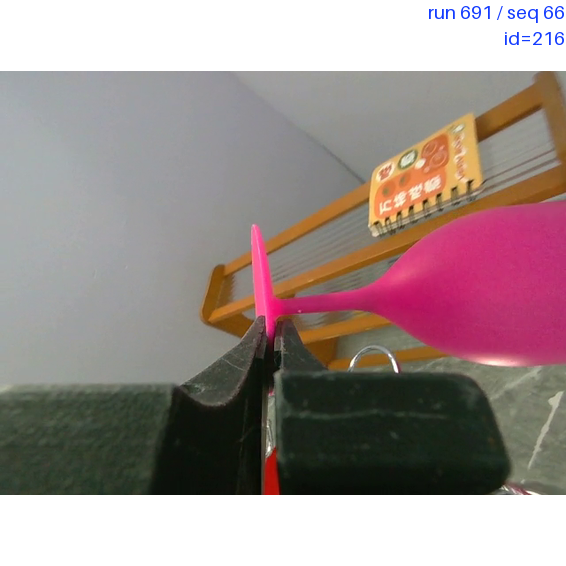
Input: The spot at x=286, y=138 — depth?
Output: 29.3 inches.
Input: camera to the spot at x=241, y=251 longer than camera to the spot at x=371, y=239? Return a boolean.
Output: True
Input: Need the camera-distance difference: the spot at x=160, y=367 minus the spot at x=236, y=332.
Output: 4.9 inches.
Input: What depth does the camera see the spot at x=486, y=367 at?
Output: 19.0 inches.
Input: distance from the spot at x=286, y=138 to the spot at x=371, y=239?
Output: 19.3 inches.
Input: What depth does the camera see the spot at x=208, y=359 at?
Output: 29.5 inches.
